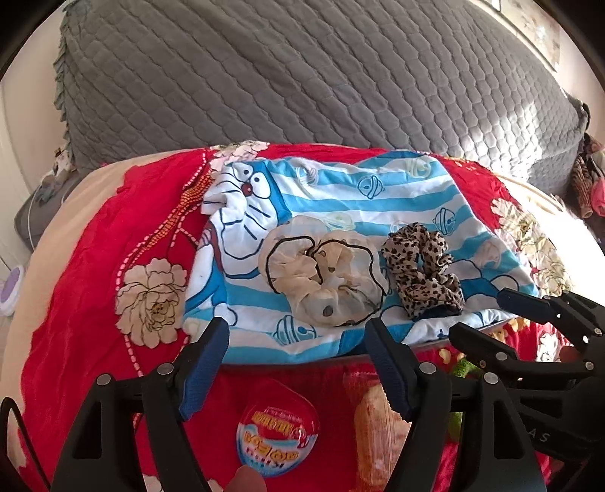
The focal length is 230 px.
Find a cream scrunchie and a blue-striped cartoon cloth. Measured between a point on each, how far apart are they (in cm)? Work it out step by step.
Cream scrunchie: at (325, 280), depth ~ 19.0 cm
Blue-striped cartoon cloth: at (340, 197), depth ~ 29.5 cm
Gap in the image plane ~ 10.3 cm
Depth gap = 29.5 - 19.0 = 10.5 cm
Distance = sqrt(gap in the image plane**2 + depth gap**2) = sqrt(10.3**2 + 10.5**2) = 14.7 cm
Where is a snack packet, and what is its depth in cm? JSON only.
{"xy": [378, 435], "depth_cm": 11.8}
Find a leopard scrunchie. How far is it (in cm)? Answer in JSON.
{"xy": [422, 271], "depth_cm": 20.3}
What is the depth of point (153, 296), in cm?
20.0
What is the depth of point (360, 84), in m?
0.383
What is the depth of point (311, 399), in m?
0.157
